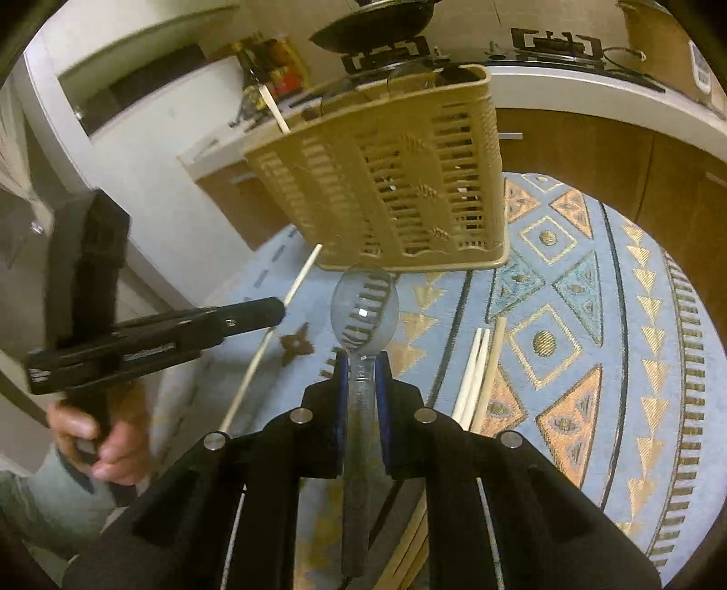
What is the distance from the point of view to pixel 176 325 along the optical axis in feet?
0.367

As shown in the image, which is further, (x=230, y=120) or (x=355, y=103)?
(x=230, y=120)

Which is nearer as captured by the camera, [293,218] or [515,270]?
[515,270]

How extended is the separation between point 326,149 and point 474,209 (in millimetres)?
107

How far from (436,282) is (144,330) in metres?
0.206

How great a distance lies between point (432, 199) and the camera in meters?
0.175

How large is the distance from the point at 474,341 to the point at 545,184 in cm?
20.2

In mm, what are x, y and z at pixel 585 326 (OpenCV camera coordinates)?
(156, 21, 149)

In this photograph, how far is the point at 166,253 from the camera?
0.592 m

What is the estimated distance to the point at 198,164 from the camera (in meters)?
0.570

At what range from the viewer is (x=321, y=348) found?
0.230 metres

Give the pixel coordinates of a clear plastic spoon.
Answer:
(365, 307)

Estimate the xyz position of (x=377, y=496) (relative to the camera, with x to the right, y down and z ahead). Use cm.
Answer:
(1.0, 12.6, 14.4)

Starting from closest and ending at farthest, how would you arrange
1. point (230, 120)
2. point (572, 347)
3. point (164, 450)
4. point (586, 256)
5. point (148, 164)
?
1. point (572, 347)
2. point (586, 256)
3. point (164, 450)
4. point (148, 164)
5. point (230, 120)

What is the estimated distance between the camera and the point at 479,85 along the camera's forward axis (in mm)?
102

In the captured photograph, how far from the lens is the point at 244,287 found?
1.084 feet

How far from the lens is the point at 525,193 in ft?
0.801

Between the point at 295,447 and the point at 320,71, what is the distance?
3.718 feet
